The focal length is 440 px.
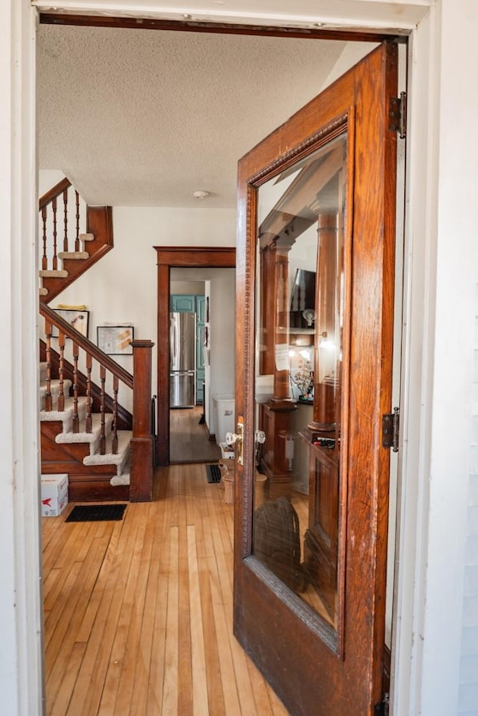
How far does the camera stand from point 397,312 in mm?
1454

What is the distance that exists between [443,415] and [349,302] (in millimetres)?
403

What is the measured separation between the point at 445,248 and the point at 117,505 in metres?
3.39

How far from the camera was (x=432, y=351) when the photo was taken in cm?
108

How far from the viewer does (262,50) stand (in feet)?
7.09

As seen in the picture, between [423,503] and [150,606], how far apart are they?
5.84ft

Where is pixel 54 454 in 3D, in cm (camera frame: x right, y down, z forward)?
(-157, 82, 372)

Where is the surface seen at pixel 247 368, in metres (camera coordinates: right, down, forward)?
(0.04, 0.05, 1.88)

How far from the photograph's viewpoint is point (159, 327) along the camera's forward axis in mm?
4909

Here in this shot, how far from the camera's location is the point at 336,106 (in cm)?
133

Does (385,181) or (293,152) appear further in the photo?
(293,152)

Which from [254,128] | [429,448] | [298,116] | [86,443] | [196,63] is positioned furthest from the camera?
[86,443]

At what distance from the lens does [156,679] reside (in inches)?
71.2

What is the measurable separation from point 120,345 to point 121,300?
1.69 ft

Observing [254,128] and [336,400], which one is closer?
[336,400]

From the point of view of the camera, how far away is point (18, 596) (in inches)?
40.8

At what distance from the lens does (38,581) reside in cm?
110

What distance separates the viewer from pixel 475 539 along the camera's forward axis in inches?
44.9

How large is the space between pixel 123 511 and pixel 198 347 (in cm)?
627

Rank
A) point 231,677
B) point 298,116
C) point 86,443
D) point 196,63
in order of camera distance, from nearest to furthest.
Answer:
1. point 298,116
2. point 231,677
3. point 196,63
4. point 86,443

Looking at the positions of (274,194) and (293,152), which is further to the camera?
(274,194)

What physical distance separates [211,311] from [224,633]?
4.72 m

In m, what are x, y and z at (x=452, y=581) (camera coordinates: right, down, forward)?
(0.53, 0.56, 1.11)
